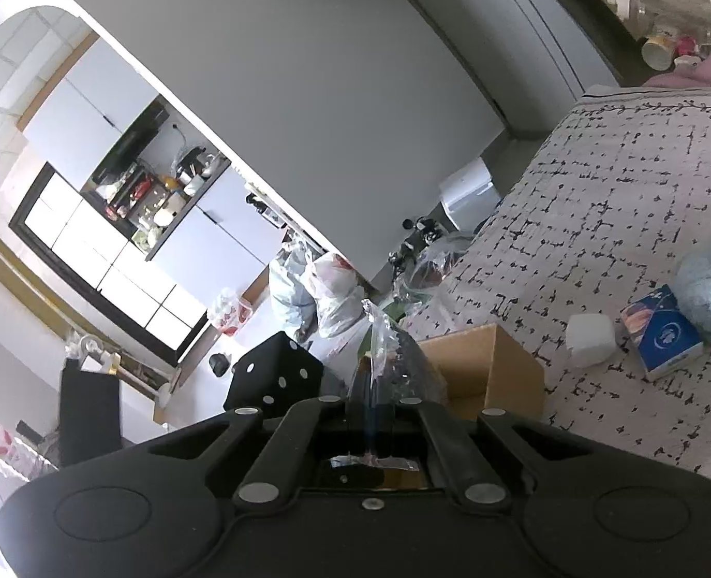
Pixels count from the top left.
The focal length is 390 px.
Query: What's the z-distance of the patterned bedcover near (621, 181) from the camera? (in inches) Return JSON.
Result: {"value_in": 14.1}
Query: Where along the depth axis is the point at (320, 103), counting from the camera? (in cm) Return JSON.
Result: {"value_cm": 122.7}
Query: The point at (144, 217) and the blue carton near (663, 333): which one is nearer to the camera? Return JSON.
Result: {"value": "blue carton near (663, 333)"}
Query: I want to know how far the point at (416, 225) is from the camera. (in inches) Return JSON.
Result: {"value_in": 53.5}
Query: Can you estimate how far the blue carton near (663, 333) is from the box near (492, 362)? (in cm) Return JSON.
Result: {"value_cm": 14.2}
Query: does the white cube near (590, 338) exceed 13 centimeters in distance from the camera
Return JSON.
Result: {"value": true}
